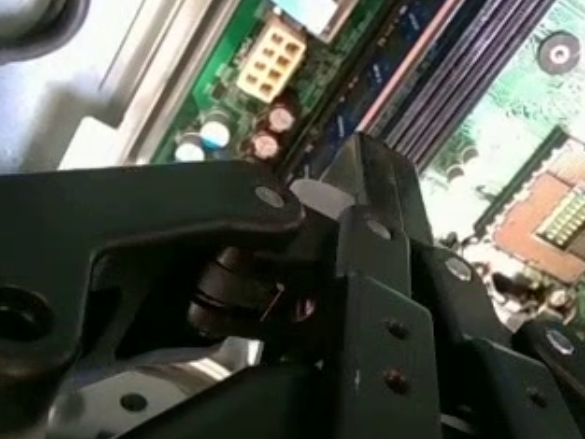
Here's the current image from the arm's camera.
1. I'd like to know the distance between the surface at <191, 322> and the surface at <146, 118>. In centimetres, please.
My estimate is 12.2 centimetres.
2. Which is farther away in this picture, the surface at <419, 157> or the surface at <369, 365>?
The more distant is the surface at <419, 157>.
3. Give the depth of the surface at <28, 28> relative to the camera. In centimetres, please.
21.0 centimetres, roughly.
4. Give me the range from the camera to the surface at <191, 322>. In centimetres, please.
About 10.6 centimetres from the camera.
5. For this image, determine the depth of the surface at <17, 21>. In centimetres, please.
20.9 centimetres.
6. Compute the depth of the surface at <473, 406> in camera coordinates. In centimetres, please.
Roughly 9.2 centimetres from the viewpoint.
